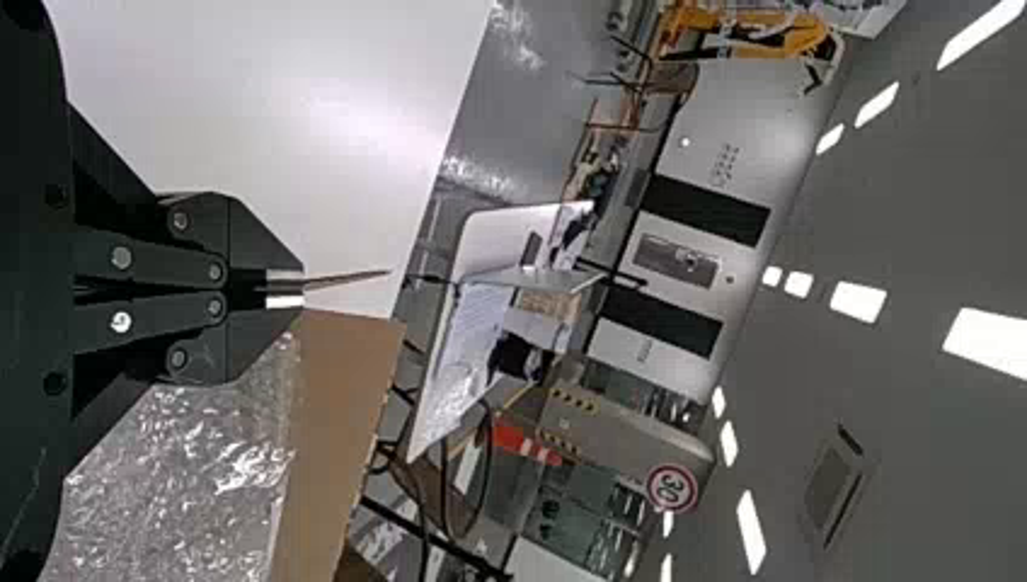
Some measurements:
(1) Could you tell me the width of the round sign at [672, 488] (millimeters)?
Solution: 419
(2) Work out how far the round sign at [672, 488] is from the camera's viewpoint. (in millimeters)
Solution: 4648
